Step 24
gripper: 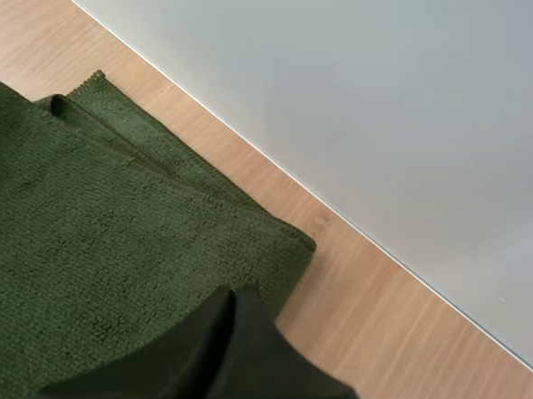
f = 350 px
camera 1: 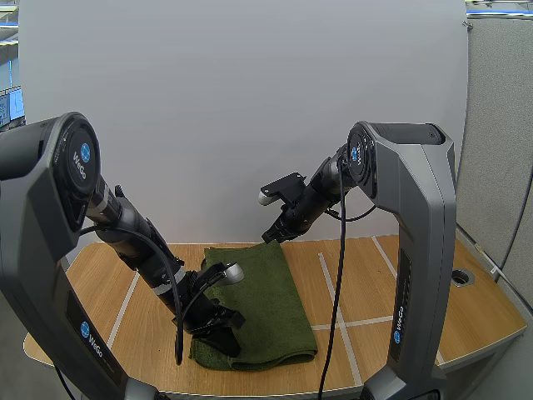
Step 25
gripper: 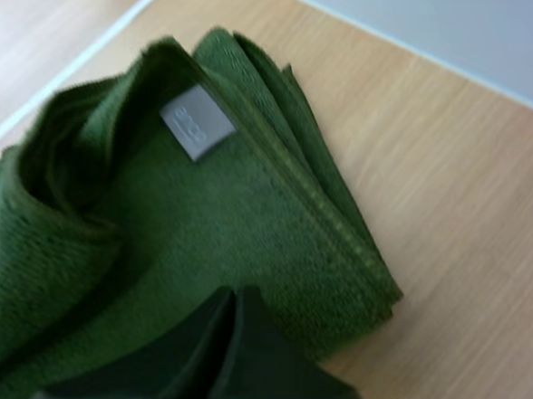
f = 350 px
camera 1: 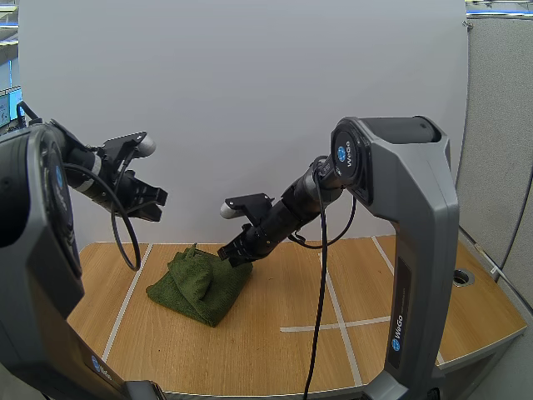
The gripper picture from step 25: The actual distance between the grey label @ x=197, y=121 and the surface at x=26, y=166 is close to seven centimetres.
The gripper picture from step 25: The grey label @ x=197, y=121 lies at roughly sixteen centimetres from the camera.
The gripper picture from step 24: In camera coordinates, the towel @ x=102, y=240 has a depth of seventeen centimetres.
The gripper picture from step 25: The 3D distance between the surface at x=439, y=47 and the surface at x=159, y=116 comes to fifteen centimetres.
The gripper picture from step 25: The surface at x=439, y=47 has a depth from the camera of eighteen centimetres.
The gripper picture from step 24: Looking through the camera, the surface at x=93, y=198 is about eighteen centimetres away.
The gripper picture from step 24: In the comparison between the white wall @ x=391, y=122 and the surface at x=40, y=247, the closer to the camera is the white wall @ x=391, y=122.
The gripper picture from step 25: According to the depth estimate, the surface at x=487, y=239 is fourteen centimetres from the camera.
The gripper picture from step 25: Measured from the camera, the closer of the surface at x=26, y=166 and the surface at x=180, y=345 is the surface at x=180, y=345.
